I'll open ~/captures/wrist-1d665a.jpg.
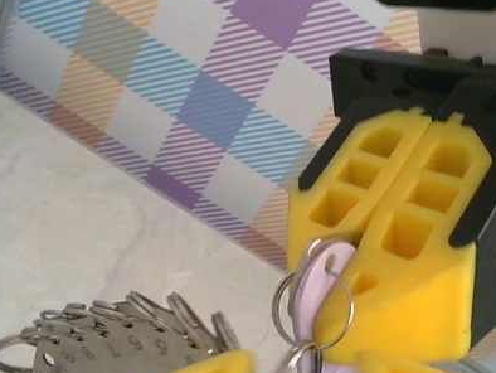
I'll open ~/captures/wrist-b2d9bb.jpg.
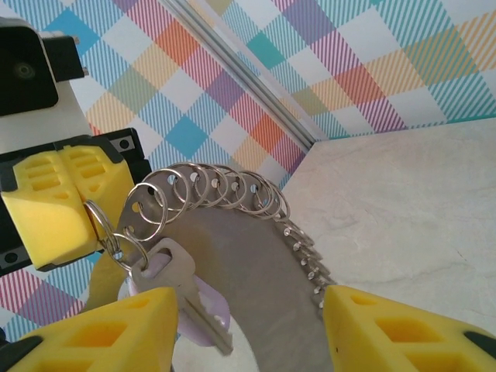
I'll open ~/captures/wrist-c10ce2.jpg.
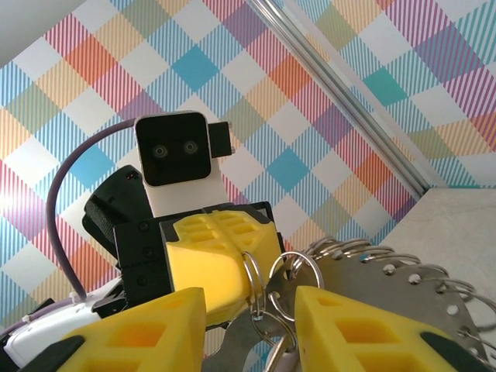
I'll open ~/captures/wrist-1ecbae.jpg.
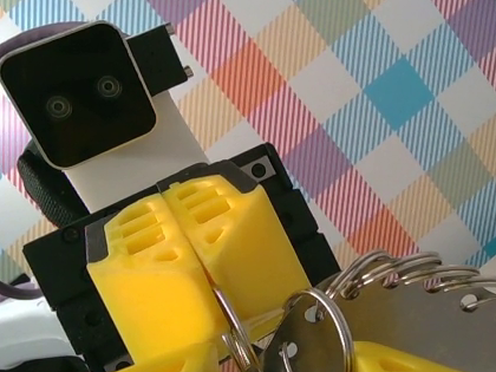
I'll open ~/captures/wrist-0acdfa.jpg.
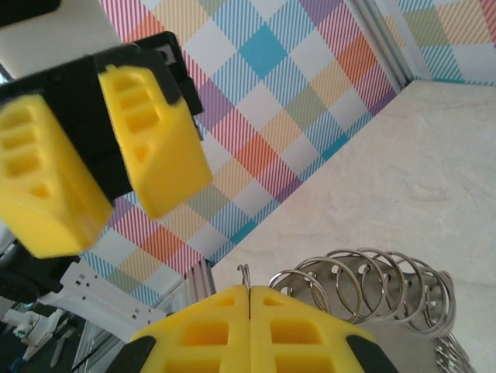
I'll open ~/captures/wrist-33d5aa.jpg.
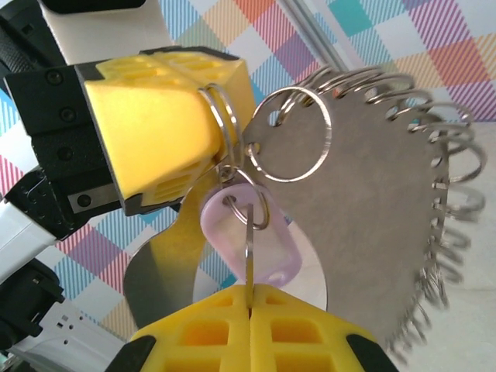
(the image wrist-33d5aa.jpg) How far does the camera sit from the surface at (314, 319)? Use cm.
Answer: 6.9cm
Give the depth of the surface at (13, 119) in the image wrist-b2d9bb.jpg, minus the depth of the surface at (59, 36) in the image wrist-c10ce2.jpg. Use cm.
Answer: -54.6cm
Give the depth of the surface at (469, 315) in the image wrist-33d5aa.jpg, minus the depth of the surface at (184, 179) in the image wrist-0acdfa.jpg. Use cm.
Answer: 27.5cm
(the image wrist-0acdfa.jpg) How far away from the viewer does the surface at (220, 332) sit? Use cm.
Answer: 7.1cm
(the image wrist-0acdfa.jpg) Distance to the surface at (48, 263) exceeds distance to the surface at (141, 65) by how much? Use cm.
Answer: 28.8cm
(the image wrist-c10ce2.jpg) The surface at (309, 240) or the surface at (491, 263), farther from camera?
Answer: The surface at (309, 240)
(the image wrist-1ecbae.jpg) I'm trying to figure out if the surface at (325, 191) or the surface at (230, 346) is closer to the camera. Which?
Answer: The surface at (230, 346)
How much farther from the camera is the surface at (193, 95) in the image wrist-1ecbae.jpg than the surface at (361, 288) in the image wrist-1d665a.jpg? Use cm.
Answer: 63.2cm
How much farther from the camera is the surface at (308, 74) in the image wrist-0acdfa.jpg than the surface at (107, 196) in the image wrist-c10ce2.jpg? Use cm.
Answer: 50.4cm
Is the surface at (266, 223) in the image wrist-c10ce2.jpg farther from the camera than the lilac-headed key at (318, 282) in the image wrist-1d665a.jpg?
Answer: Yep
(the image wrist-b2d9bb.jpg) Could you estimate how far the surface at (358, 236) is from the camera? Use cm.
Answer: 54.4cm
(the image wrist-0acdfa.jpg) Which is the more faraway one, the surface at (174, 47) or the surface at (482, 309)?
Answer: The surface at (482, 309)
